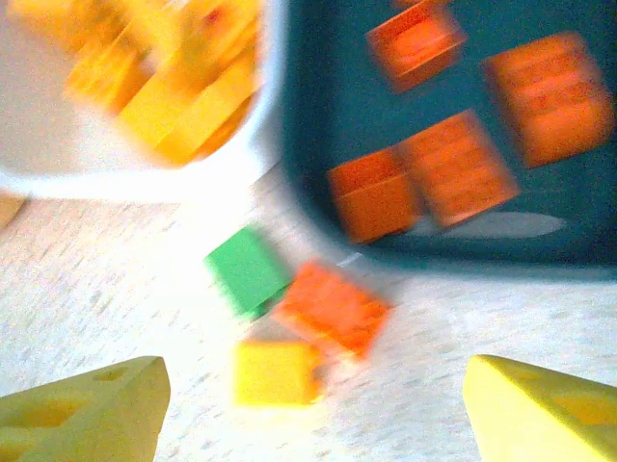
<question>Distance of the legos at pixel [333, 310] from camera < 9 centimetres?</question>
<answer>no</answer>
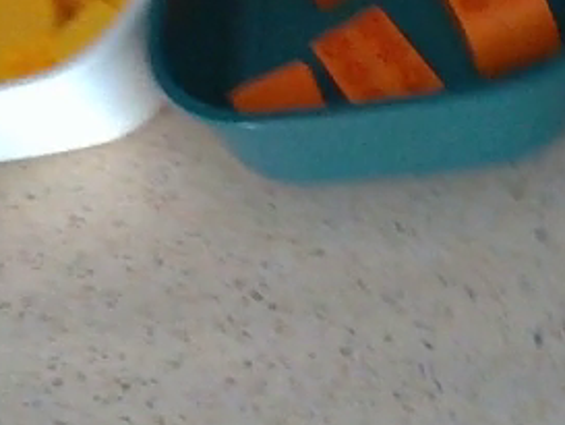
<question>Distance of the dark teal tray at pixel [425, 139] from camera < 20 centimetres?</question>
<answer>no</answer>
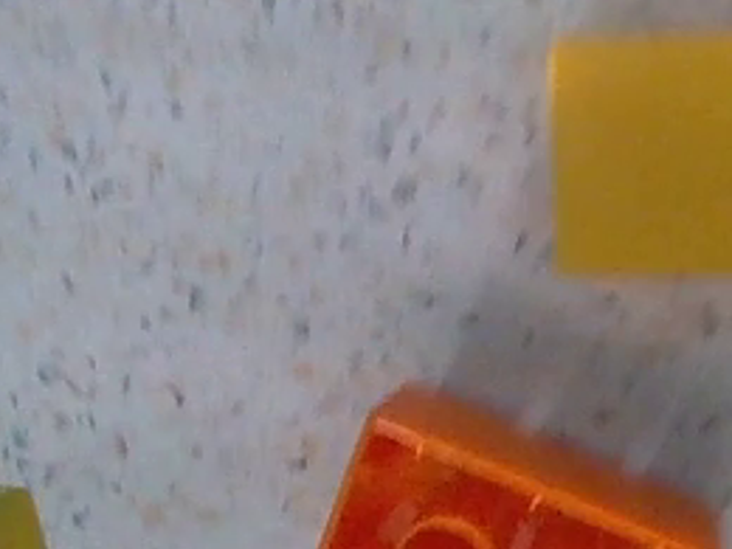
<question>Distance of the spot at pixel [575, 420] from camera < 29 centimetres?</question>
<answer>yes</answer>
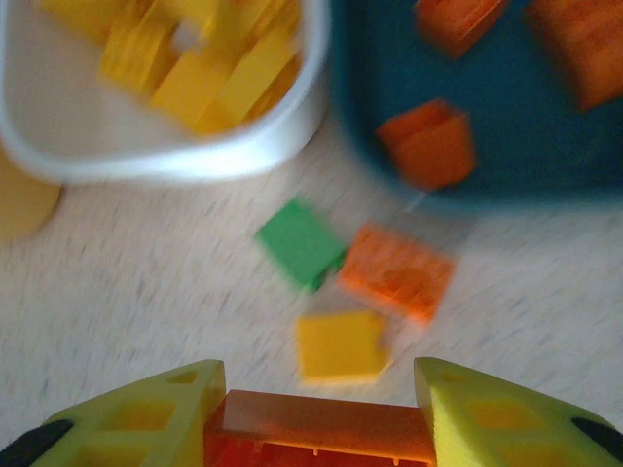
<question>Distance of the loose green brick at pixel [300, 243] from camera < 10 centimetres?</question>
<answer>no</answer>
